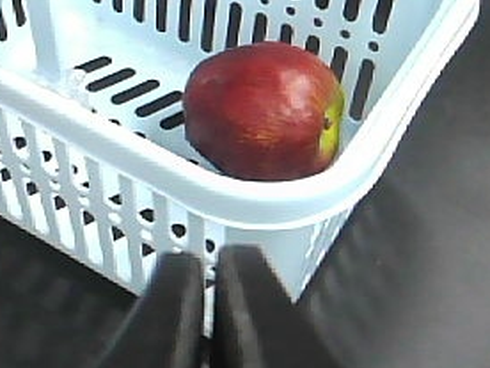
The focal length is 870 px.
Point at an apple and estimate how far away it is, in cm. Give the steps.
Location: (261, 104)
Edges: (183, 111), (343, 111)
Span in pixels = 343 - 183 = 160 px
Physical span ≈ 8.2 cm
Distance from the camera = focal length × physical span / span in pixels = 870 × 8.2 / 160 = 44.6 cm
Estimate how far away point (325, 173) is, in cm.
30.5
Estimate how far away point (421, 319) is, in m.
0.431
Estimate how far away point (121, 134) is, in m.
0.305
